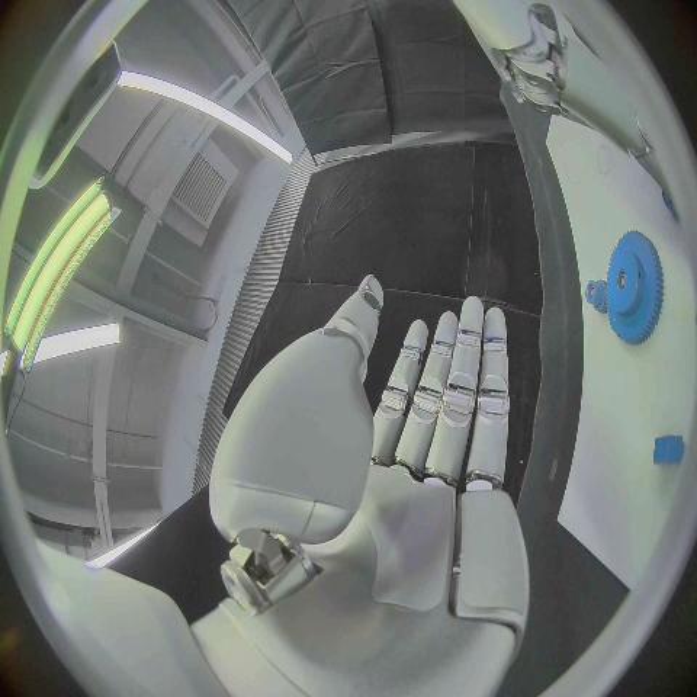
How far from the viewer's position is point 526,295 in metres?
0.50

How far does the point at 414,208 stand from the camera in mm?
783

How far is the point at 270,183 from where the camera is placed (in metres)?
1.59

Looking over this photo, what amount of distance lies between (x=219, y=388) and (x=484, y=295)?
1678 mm

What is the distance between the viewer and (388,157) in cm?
93.8

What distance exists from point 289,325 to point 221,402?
30.68 inches

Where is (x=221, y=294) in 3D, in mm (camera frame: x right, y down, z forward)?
(-1147, -406, 1476)

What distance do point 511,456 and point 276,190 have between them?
2189 mm

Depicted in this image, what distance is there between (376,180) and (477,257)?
66.9cm

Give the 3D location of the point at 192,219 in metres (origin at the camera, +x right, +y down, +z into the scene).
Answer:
(-1.579, -1.046, 1.395)

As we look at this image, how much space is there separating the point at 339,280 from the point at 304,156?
1405 mm

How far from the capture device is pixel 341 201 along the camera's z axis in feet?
3.40

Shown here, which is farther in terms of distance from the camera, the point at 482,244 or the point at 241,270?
the point at 241,270

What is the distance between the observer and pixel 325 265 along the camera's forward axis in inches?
38.55

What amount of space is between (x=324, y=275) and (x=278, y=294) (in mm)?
350

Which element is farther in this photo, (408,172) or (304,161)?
(304,161)

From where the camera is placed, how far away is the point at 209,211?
4.926 ft

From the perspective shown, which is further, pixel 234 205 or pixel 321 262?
pixel 234 205

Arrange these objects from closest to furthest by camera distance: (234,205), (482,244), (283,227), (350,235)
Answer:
(482,244)
(350,235)
(283,227)
(234,205)

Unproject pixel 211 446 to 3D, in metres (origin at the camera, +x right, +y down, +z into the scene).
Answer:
(-1.080, 0.585, 1.215)

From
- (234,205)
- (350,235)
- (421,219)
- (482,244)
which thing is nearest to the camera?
(482,244)

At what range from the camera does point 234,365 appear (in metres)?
1.24

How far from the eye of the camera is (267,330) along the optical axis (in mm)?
1096
